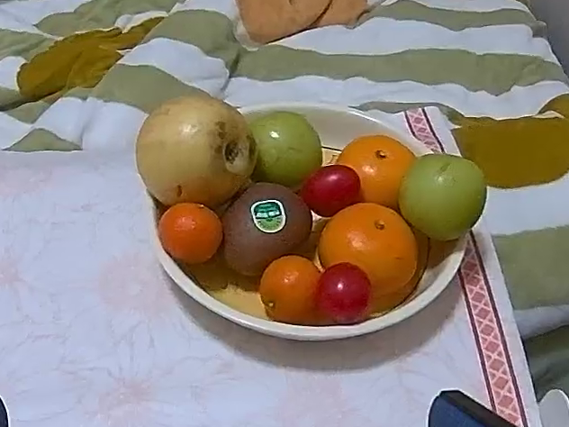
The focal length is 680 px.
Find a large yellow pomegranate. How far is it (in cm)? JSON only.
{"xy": [195, 148], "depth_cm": 37.6}
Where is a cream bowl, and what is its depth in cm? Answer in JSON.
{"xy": [441, 284], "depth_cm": 36.1}
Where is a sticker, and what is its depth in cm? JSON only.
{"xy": [264, 226], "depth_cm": 38.1}
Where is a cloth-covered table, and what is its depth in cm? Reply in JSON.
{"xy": [40, 334], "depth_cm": 38.9}
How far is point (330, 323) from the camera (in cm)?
35.7
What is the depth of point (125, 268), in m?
0.421
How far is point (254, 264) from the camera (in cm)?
38.3
